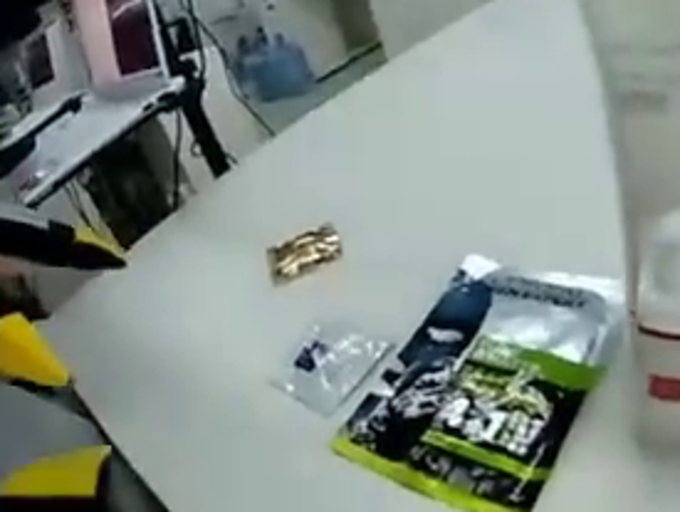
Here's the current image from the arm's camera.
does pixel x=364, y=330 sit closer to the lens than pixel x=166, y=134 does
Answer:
yep
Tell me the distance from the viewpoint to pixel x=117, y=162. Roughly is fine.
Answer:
2226 mm
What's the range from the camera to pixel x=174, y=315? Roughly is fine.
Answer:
445 mm
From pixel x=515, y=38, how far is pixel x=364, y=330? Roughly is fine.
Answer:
618 mm
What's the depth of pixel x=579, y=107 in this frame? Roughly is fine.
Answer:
473 mm
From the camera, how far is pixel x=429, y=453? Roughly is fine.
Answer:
240 mm
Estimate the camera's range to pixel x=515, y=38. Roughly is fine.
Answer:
738 mm
